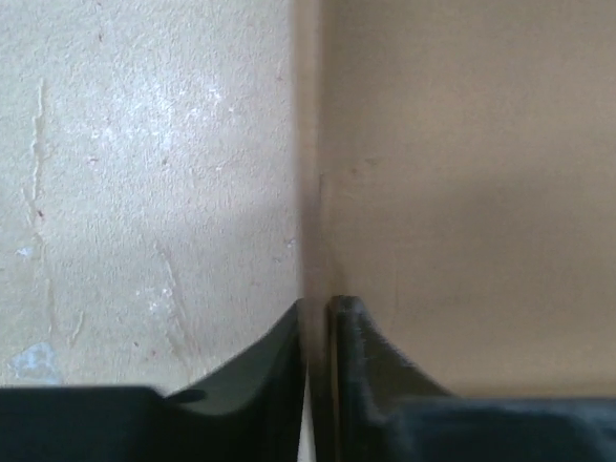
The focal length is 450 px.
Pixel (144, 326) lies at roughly 16 centimetres from the camera.
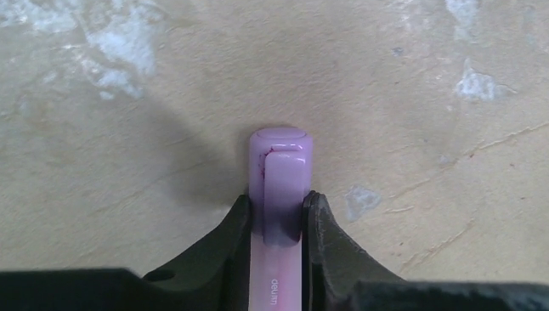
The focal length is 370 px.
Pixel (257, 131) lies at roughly 14 centimetres from the camera.
